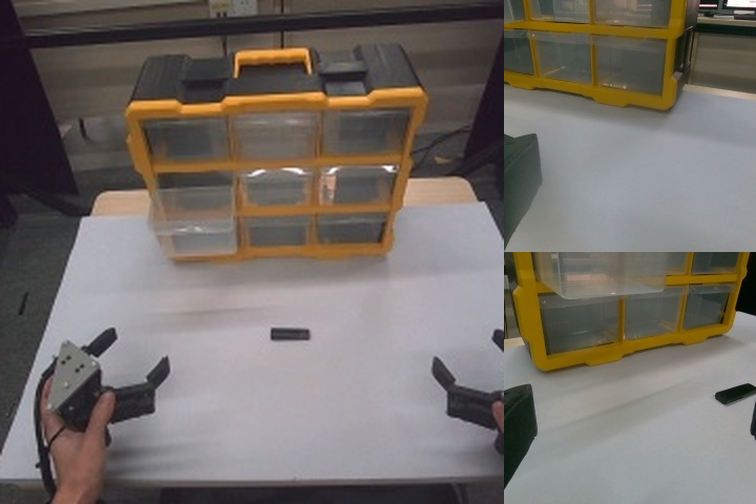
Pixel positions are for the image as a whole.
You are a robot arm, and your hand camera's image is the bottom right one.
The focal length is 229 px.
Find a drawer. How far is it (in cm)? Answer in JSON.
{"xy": [602, 273], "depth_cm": 20.9}
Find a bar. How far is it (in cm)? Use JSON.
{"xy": [737, 394], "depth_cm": 28.4}
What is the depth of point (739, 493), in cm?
17.7
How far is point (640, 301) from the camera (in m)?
0.35
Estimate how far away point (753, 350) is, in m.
0.42
